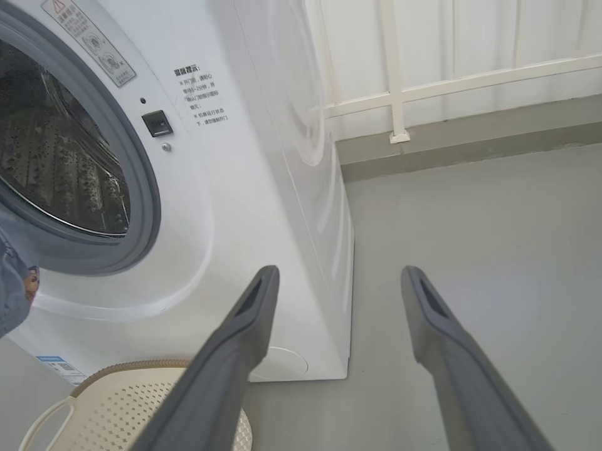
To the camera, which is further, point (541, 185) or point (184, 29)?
point (541, 185)

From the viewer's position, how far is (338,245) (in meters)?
0.563

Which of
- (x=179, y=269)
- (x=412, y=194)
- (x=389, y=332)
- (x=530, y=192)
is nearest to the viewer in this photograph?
(x=179, y=269)

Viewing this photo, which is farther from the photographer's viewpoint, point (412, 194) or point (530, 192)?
point (412, 194)

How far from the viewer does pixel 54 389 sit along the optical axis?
2.296 ft

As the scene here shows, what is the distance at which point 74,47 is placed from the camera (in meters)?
0.267

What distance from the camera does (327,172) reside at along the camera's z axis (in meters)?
0.537

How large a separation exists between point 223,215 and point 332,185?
0.290 m

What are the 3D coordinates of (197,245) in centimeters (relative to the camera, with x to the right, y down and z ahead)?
(-12.1, 2.5, 37.7)

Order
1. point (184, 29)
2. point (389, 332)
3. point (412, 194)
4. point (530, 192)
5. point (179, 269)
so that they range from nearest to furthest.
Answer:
1. point (184, 29)
2. point (179, 269)
3. point (389, 332)
4. point (530, 192)
5. point (412, 194)

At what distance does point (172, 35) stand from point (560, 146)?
1.169 meters

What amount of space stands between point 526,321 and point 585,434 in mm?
181

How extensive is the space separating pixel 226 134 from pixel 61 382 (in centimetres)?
76.5

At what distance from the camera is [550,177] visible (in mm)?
811

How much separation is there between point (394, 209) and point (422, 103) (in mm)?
474

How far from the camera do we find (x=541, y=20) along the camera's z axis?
836 millimetres

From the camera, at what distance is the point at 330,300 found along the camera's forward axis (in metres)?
0.447

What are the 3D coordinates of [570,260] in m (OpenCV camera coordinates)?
(0.545, 0.071, 0.563)

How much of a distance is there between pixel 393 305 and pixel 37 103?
769mm

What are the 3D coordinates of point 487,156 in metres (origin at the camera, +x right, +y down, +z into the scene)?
(0.635, -0.234, 0.987)

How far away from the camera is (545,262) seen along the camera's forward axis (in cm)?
57.8

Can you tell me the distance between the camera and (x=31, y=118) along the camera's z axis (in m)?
0.577

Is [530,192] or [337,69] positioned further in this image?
[337,69]
